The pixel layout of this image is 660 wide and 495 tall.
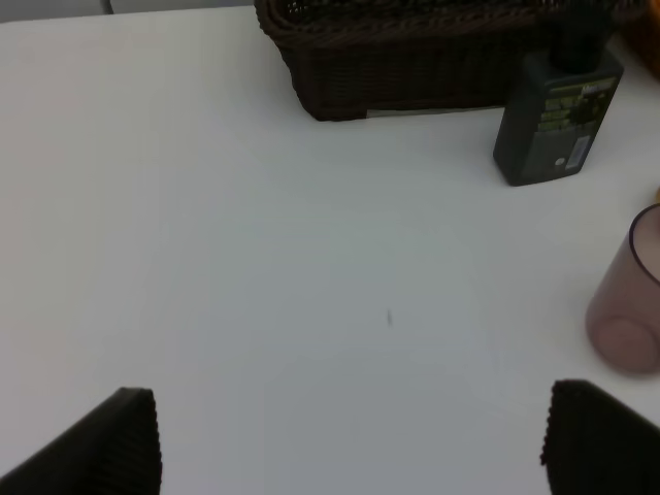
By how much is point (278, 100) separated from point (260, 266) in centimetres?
19.2

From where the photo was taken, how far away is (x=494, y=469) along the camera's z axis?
0.371 metres

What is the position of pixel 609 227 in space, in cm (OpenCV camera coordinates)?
(21.7, -1.2, 48.7)

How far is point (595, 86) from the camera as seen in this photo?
17.20 inches

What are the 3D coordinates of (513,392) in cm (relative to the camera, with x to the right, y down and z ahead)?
(11.7, 9.5, 40.1)

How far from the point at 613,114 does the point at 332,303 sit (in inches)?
12.72

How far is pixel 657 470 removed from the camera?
86mm

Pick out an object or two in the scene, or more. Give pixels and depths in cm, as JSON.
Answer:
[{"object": "pump bottle", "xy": [558, 125], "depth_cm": 46.1}, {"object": "cup", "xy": [629, 309], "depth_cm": 36.0}, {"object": "dark basket", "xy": [414, 62], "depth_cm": 50.5}]

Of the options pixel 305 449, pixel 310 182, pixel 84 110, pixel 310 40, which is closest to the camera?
pixel 305 449

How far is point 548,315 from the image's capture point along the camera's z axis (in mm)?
437

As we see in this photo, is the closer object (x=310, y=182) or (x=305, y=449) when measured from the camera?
(x=305, y=449)

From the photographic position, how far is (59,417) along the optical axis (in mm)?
391

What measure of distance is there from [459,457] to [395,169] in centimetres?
24.3

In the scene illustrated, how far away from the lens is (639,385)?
40.4 cm

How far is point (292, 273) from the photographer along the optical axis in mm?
459

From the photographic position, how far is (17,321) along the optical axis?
43.4cm

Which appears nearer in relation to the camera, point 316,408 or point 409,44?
point 316,408

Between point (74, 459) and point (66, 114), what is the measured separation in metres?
0.541
